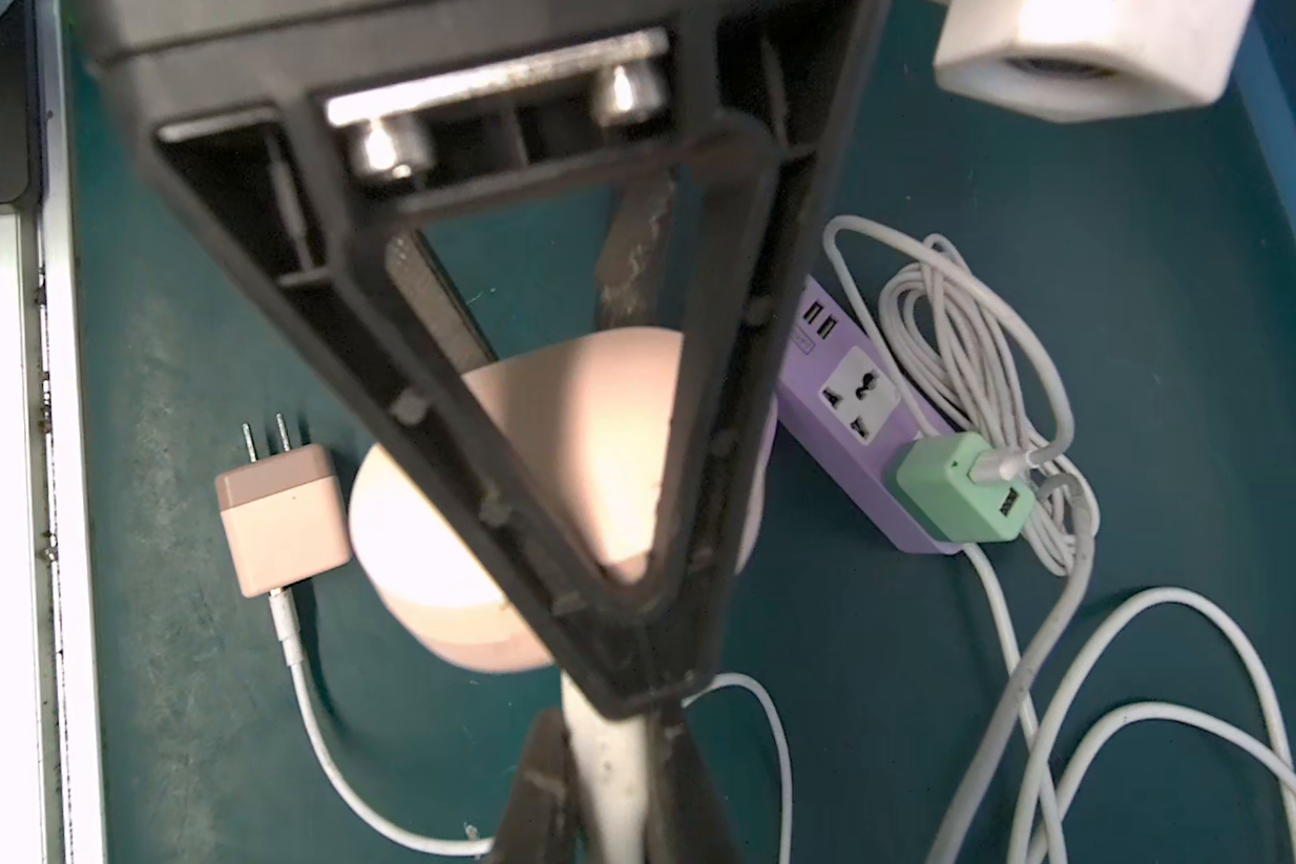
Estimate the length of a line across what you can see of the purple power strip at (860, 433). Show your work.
Actual size ≈ 5.6 cm
Edge pixels: (823, 467), (913, 388)
Apparent size = √((913 - 823)² + (467 - 388)²) = 120 px
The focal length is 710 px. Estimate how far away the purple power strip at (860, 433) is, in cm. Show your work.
Distance = focal length · actual size / apparent size = 710 · 5.6 / 120 = 33.1 cm
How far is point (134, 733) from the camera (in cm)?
26.6
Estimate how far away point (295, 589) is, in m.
0.289
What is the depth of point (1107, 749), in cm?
36.3
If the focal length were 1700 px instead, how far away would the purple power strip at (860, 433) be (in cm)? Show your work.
Distance = focal length · actual size / apparent size = 1700 · 5.6 / 120 = 79.3 cm
